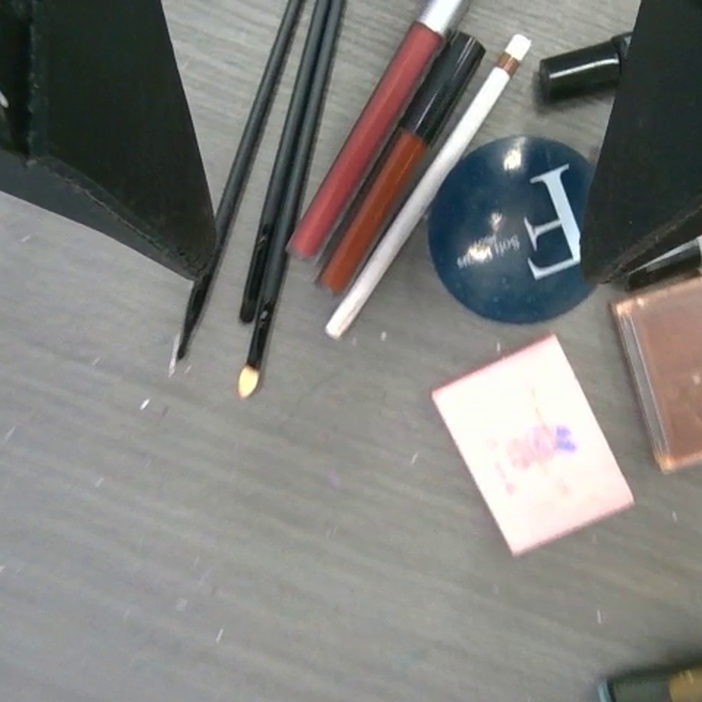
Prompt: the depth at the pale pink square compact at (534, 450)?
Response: ~24.0 cm.

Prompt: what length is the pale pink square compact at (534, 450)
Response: ~7.3 cm.

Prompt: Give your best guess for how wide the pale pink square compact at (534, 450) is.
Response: ~5.2 cm.

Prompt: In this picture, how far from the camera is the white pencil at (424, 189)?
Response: ~23.3 cm.

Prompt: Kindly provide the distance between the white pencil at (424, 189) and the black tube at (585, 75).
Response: ~6.6 cm.

